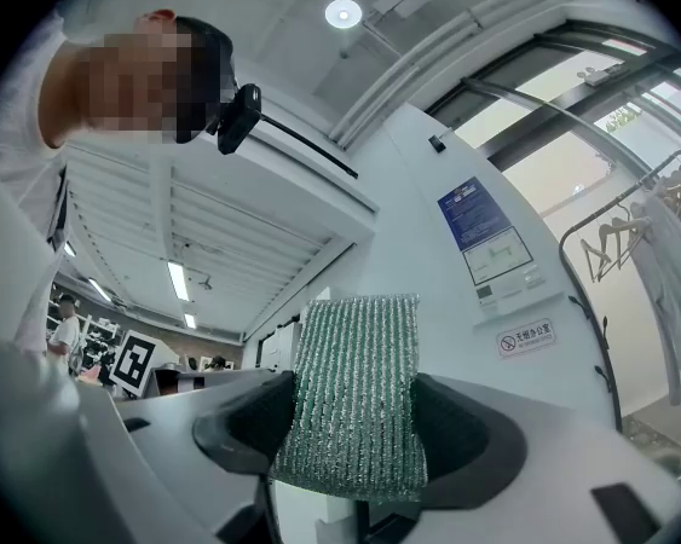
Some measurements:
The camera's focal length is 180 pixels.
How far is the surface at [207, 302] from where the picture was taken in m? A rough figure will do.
3.3

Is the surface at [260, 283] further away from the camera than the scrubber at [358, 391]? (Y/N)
Y

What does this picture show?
A gripper holds a shiny green and silver striped scrubbing pad in a white-walled indoor room, with a person wearing a dark cap leaning in at the upper left.

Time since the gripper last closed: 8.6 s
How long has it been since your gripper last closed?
It has been 8.6 seconds since my gripper last closed.

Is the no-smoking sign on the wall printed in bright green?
No, the no-smoking sign is printed in red or pink on a pale background.

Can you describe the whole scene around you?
You are in a bright indoor space with white walls, ceiling lights and large windows, and a striped pad is held between dark gripper fingers. A person in a white top is close by on the left, and another person stands farther back near a black and white square marker. On the right, clothes and hangers are on a rack, and a poster and a no-smoking sign are on the wall.

